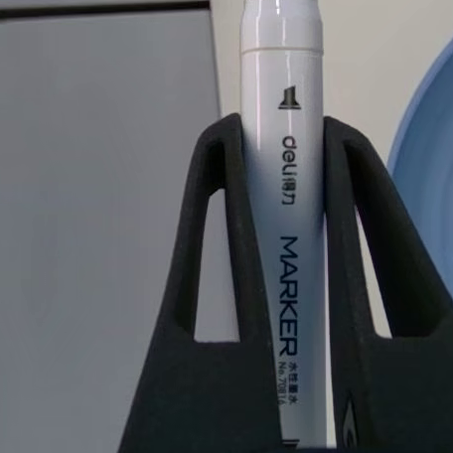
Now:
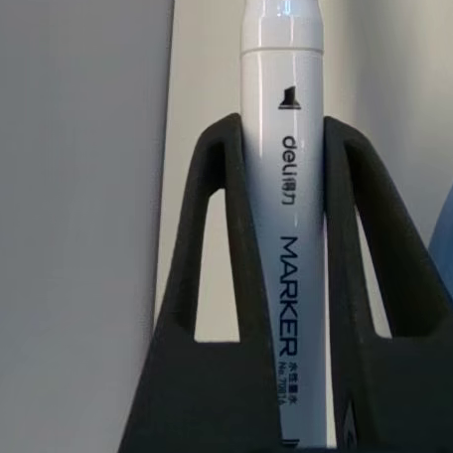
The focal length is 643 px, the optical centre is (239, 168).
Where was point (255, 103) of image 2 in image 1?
moved
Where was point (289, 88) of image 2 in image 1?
moved
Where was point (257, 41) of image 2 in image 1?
moved
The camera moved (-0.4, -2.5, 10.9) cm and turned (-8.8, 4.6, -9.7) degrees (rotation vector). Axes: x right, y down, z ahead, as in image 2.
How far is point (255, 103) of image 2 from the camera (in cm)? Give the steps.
Same point in image 1: it moved, so can't triangulate
Estimated depth ≈ 11.9 cm
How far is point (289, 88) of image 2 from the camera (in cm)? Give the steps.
Same point in image 1: it moved, so can't triangulate
Estimated depth ≈ 11.7 cm
